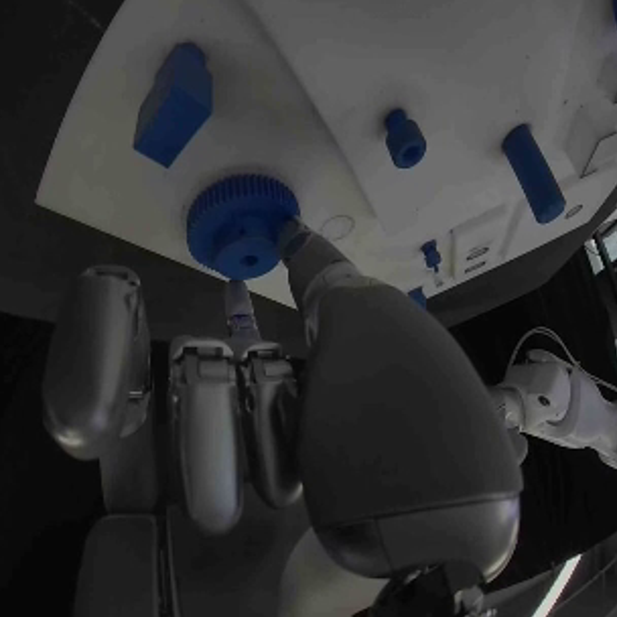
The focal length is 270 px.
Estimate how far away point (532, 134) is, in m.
0.101
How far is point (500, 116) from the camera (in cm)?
9.0
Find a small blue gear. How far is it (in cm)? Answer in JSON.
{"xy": [232, 226], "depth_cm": 11.9}
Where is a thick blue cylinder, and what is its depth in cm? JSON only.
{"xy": [540, 189], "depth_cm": 9.0}
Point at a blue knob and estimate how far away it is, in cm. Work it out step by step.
Pixel: (404, 141)
Opposite edges: (389, 113), (415, 163)
Size in pixels = √((415 - 389)² + (163 - 113)²) = 56 px
Real size ≈ 1.7 cm
Depth = focal length · real size / size in pixels = 270 · 1.7 / 56 = 8.2 cm
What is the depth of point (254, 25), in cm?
6.4
